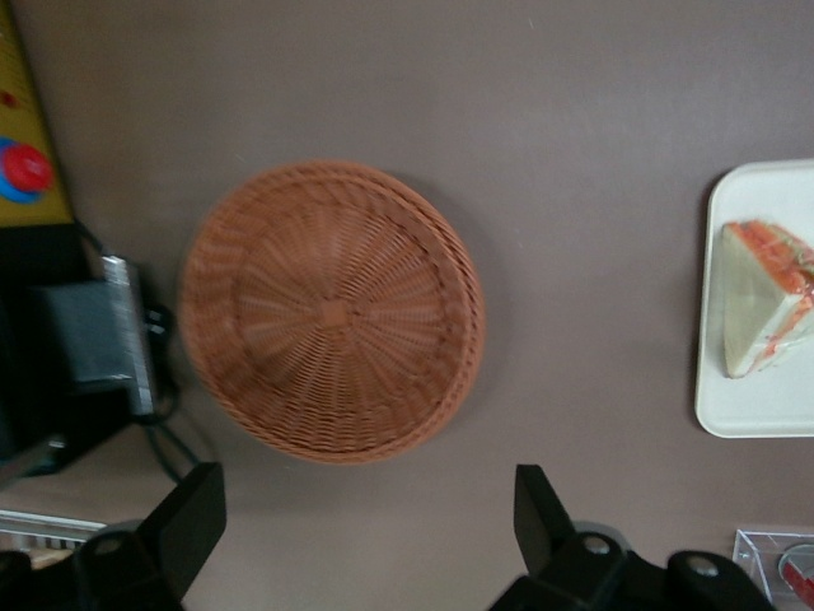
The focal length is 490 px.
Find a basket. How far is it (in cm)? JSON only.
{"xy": [332, 309], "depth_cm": 50.6}
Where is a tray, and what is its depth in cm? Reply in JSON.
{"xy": [763, 415], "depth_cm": 49.3}
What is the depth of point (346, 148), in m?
0.480
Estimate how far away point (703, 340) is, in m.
0.479
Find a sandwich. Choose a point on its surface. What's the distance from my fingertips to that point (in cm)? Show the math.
Where the fingertips would meet: at (373, 470), depth ≈ 16.3 cm
Sandwich: at (761, 298), depth ≈ 41.2 cm
Ahead = object depth - fingertip depth = 41.2 - 16.3 = 24.9 cm
Right of the fingertips ≈ 30.7 cm
Down from the fingertips ≈ -6.4 cm
Total distance = √(ahead² + right² + down²) = √(24.9² + 30.7² + (-6.4)²) = 40.0 cm
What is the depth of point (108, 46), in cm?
48.3
